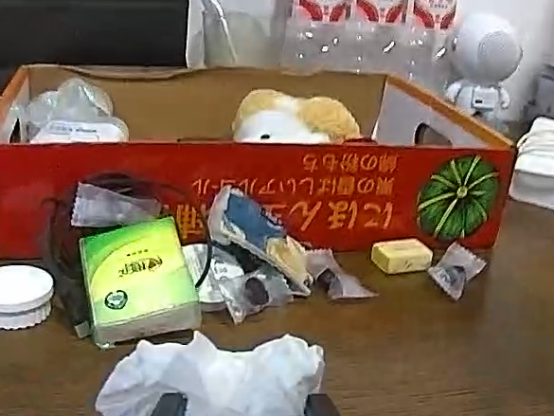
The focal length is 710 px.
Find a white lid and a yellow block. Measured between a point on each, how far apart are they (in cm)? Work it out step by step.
White lid: at (14, 298), depth ≈ 32.2 cm
Yellow block: at (402, 259), depth ≈ 40.7 cm
Difference across the image ≈ 20.2 cm
Depth difference = 40.7 − 32.2 = 8.5 cm
Distance = √(difference across the image² + depth difference²) = √(20.2² + 8.5²) = 21.9 cm
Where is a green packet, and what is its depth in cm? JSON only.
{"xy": [138, 279], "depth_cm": 32.6}
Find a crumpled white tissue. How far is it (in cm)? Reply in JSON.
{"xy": [233, 407], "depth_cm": 12.2}
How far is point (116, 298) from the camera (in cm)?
31.8
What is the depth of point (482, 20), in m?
0.711
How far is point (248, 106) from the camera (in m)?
0.547
